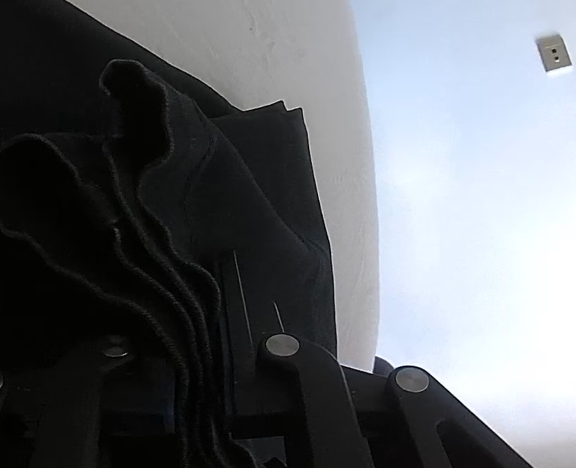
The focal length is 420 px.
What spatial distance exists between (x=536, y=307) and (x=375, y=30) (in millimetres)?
1349

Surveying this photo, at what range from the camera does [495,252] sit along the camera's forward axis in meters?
1.588

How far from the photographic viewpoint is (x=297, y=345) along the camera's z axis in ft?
0.289

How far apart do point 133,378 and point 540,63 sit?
1841 mm

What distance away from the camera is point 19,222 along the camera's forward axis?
0.307ft

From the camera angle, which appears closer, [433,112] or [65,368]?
[65,368]

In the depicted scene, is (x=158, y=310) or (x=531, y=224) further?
(x=531, y=224)

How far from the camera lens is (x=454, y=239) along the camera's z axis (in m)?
1.629

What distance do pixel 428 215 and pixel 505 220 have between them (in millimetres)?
332

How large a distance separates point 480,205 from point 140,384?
1709 millimetres

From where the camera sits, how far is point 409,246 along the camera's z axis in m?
1.684

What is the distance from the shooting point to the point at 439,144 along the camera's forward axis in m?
1.587

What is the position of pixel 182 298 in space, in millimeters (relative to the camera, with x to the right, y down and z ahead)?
(-25, 16, 99)

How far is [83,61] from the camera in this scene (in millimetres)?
126

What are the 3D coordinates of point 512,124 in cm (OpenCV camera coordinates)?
(92.5, -38.6, 148.4)

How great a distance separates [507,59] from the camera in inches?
56.80

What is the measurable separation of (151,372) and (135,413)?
0.012 m

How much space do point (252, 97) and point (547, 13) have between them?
176.9cm

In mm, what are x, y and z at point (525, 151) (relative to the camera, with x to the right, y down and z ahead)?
(974, -281, 1486)

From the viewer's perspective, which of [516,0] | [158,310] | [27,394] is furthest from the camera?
[516,0]

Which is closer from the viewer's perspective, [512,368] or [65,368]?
[65,368]

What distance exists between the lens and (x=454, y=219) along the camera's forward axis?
1615 mm

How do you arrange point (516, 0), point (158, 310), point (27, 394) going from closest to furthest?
point (27, 394), point (158, 310), point (516, 0)
